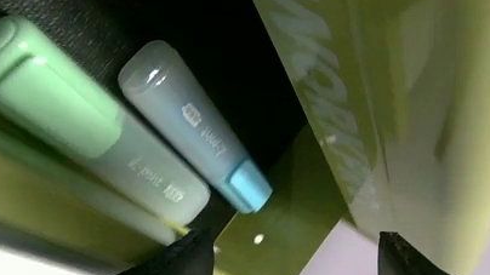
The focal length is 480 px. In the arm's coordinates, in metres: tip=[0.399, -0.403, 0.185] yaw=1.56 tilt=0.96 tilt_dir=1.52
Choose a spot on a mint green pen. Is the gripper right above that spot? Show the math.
Mint green pen: pixel (10, 67)
Where the gripper would land: (146, 150)
Offset right in the image ≈ -0.024 m
Offset up in the image ≈ 0.053 m
Image right, in the arm's axes = (cos(yaw), sin(yaw)) = (cos(1.56), sin(1.56)) = (0.011, 1.000)
Image up, in the arm's axes = (-sin(yaw), cos(yaw)) = (-1.000, 0.011)
Move = offset right × image right + offset up × image up = -0.024 × (0.011, 1.000) + 0.053 × (-1.000, 0.011) = (-0.053, -0.023) m
New position = tip + move = (0.399, -0.403) + (-0.053, -0.023) = (0.346, -0.426) m
Length of the move = √((-0.053)² + (-0.023)²) = 0.058 m
Lined up (within 0.02 m)? 0.058 ≥ 0.02, so no
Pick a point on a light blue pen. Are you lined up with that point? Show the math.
Light blue pen: pixel (158, 82)
Where the gripper would land: (146, 150)
Offset right in the image ≈ 0.016 m
Offset up in the image ≈ 0.020 m
Image right, in the arm's axes = (cos(yaw), sin(yaw)) = (cos(1.56), sin(1.56)) = (0.011, 1.000)
Image up, in the arm's axes = (-sin(yaw), cos(yaw)) = (-1.000, 0.011)
Move = offset right × image right + offset up × image up = 0.016 × (0.011, 1.000) + 0.020 × (-1.000, 0.011) = (-0.020, 0.016) m
New position = tip + move = (0.399, -0.403) + (-0.020, 0.016) = (0.379, -0.387) m
Length of the move = √((-0.020)² + 0.016²) = 0.026 m
Lined up (within 0.02 m)? 0.026 ≥ 0.02, so no
